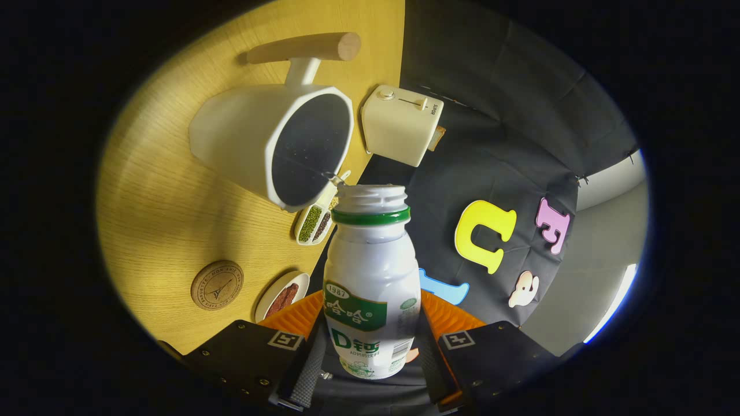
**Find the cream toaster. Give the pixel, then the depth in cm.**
(400, 124), 34 cm

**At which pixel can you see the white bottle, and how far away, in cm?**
(372, 283), 8 cm

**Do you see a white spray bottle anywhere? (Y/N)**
N

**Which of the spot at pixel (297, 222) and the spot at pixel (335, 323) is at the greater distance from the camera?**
The spot at pixel (297, 222)

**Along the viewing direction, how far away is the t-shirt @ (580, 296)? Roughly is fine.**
I can't find the t-shirt in this picture.

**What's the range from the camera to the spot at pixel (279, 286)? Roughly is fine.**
~34 cm

